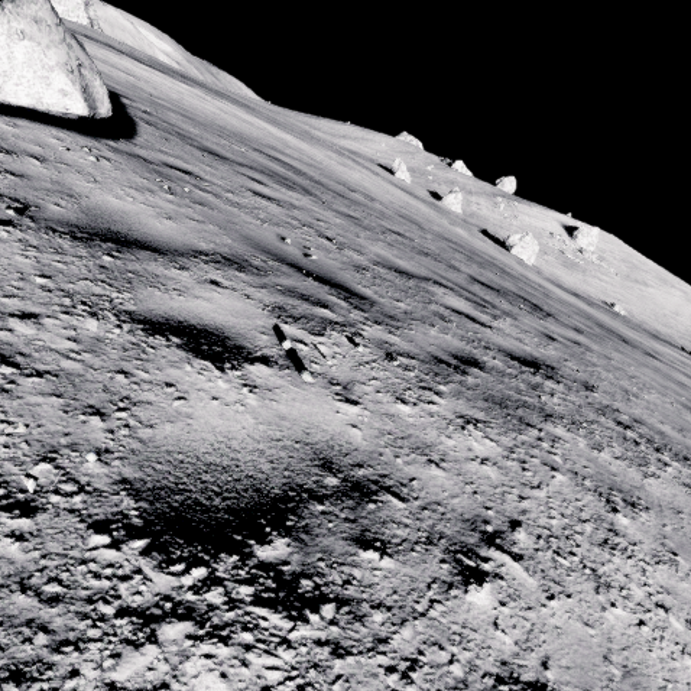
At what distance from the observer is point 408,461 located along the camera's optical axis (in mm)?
2055

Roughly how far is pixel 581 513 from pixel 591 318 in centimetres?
1829

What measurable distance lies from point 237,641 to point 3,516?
650 millimetres

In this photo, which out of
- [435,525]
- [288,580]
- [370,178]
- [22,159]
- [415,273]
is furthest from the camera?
[370,178]

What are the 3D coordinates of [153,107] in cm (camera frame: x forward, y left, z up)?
(948, 405, 501)

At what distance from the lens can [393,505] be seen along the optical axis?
176 centimetres

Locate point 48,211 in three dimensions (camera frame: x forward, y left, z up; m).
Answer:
(2.74, 1.84, 0.83)

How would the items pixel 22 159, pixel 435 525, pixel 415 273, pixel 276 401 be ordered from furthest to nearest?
pixel 415 273 → pixel 22 159 → pixel 276 401 → pixel 435 525

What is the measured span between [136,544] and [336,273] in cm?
349

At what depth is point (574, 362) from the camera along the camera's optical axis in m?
6.30

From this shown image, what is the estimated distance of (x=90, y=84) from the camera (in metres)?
4.12

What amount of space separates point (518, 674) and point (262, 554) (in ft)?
2.65

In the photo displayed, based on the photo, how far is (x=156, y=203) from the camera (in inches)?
149

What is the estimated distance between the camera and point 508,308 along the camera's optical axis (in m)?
8.02

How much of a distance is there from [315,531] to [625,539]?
5.43ft

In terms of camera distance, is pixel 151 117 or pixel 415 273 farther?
pixel 151 117

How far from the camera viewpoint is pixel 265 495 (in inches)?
60.0

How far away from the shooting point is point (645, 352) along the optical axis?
17.5m

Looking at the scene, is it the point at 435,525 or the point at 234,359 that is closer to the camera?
the point at 435,525

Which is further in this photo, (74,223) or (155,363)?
(74,223)

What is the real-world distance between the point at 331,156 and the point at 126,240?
79.0 feet

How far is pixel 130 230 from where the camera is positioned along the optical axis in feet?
9.92

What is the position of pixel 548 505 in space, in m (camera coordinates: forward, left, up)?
(2.24, -0.94, -0.75)
